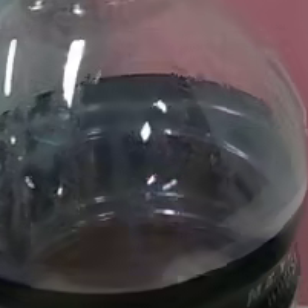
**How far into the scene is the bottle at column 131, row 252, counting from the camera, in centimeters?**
8.9 centimeters

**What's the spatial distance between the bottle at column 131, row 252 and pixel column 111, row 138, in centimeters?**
1.7 centimeters

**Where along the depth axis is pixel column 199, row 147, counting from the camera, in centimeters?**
9.3 centimeters

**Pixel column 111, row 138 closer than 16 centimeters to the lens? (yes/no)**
yes

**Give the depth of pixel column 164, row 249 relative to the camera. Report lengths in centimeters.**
8.9 centimeters

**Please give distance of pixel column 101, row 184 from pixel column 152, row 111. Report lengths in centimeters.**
1.4 centimeters

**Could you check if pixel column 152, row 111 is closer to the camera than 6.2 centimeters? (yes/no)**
no

